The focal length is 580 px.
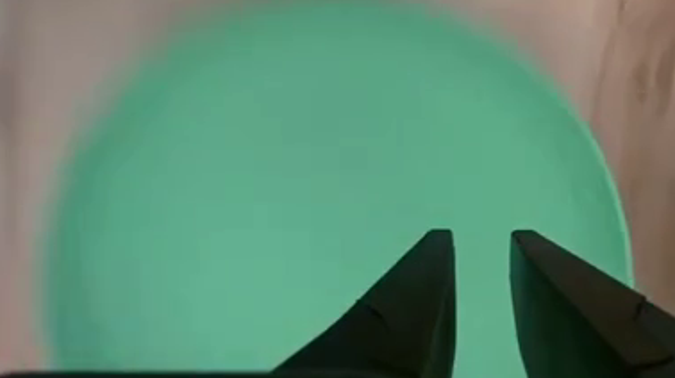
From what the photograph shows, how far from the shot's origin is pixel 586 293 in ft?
0.243

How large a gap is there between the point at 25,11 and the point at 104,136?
6.5 cm

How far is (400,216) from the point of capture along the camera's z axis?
0.275 m

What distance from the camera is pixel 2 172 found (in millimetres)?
293

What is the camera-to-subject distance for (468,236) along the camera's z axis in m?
0.274

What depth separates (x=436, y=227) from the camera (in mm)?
275

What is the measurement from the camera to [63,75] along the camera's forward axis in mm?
282

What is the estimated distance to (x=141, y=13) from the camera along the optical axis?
0.274 m

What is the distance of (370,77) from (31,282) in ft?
0.617

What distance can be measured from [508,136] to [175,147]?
15.4 centimetres

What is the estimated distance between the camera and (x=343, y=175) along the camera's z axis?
27.5 cm

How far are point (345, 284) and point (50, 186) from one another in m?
0.144

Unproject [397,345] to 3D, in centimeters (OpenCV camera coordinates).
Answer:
(0.7, 1.7, 6.4)

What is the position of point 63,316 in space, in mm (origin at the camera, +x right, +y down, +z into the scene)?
(-126, 59, 296)

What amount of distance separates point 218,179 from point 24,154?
0.296 feet

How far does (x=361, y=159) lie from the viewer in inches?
10.75

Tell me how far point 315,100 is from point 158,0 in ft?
0.273

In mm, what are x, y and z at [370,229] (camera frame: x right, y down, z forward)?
(17, 19, 278)
